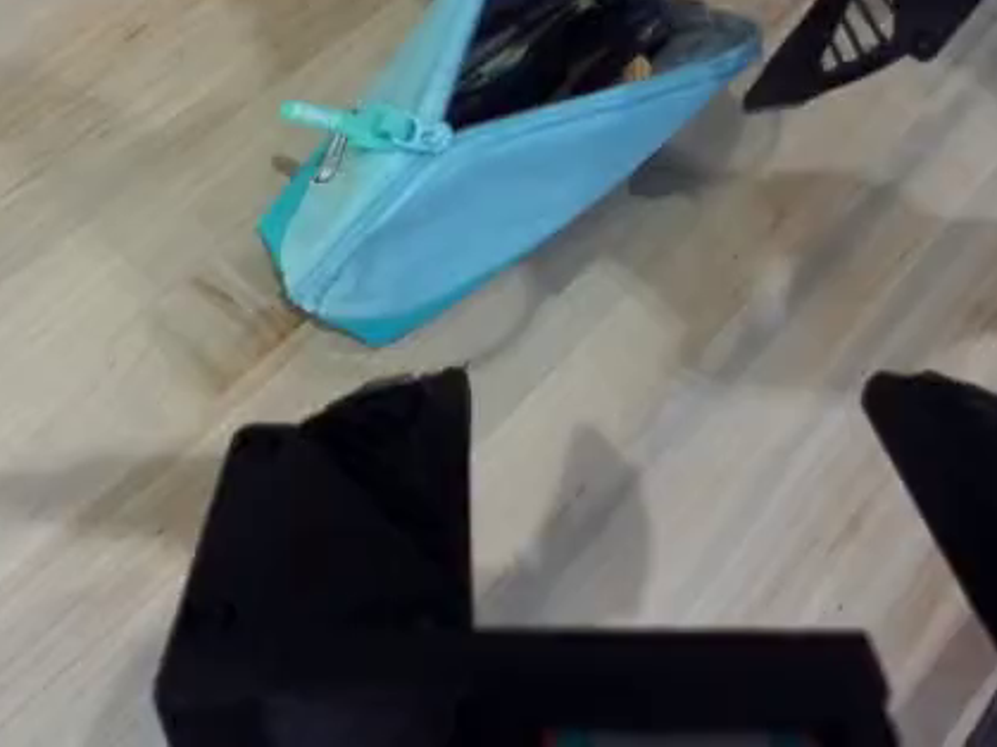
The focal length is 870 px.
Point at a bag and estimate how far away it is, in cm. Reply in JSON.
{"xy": [419, 203], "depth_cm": 30.2}
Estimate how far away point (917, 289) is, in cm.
46.5
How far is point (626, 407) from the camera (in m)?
0.41
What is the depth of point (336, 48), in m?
0.41
